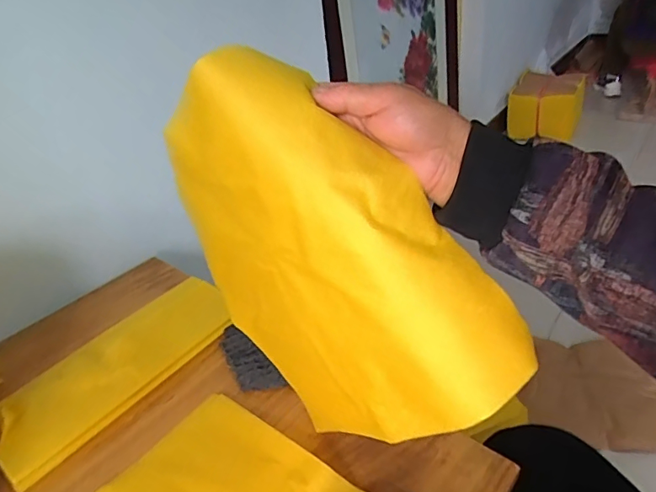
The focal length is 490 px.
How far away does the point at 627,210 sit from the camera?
0.959 ft

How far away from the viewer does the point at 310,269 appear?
35.0 cm

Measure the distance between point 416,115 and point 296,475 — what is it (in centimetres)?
35.7

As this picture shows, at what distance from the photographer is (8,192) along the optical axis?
1.361 metres

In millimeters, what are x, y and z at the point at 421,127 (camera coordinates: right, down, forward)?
(60, -76, 311)

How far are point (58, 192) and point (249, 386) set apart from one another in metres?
1.104

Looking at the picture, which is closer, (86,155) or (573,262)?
(573,262)

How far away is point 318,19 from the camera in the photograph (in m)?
1.072

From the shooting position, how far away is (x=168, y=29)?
4.020 ft

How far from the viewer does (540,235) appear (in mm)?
302

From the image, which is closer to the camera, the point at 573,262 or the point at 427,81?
the point at 573,262

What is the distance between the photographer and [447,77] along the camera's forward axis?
1.612m

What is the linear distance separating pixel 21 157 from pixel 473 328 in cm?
141.6

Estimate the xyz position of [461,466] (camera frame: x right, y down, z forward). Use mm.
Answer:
(130, 215, 475)

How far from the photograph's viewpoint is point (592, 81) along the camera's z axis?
7.550ft

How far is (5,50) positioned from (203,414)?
113.9 cm

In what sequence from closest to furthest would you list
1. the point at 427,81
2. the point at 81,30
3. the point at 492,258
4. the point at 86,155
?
the point at 492,258 → the point at 81,30 → the point at 86,155 → the point at 427,81

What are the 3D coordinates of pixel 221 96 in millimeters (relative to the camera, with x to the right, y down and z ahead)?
(-69, -98, 322)

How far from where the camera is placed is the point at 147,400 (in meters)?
0.590

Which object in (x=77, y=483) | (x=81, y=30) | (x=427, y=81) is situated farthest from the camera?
(x=427, y=81)

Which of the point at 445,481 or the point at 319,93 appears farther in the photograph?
the point at 445,481

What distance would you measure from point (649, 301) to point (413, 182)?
0.160 metres

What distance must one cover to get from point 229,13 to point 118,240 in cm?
79.7
